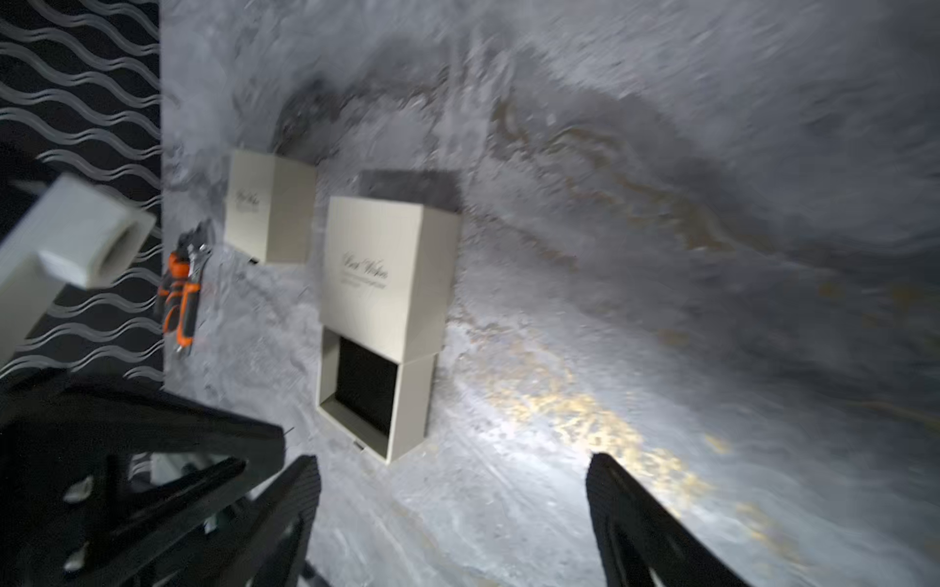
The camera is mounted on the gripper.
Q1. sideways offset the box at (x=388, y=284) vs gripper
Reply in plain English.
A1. Probably 3.8 centimeters to the left.

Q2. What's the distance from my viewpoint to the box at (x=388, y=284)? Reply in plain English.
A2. About 17.9 centimeters.

